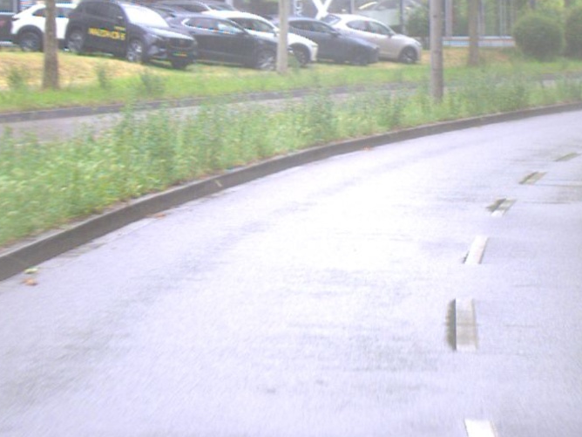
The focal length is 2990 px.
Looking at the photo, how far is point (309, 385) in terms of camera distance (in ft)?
45.7

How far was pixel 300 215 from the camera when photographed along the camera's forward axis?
27476mm

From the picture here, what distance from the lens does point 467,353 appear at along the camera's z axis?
1567 cm

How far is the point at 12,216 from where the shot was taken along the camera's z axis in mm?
20306

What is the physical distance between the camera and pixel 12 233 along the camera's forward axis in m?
19.5

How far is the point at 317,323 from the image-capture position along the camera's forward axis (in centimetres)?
1728

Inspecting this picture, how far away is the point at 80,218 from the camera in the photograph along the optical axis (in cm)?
2243
